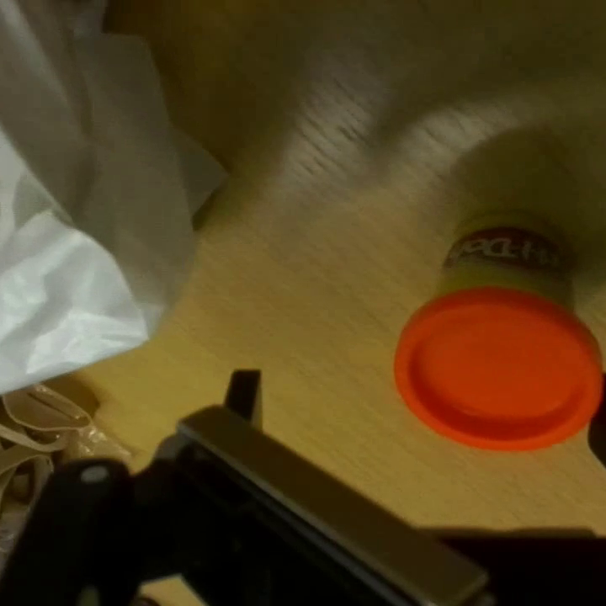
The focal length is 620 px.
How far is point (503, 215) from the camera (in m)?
0.185
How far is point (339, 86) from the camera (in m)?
0.177
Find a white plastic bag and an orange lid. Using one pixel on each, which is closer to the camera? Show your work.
White plastic bag: at (45, 158), depth ≈ 11.4 cm
Orange lid: at (498, 358), depth ≈ 14.7 cm
Compare the depths: 11.4 < 14.7
Answer: white plastic bag
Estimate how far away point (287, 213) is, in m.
0.209
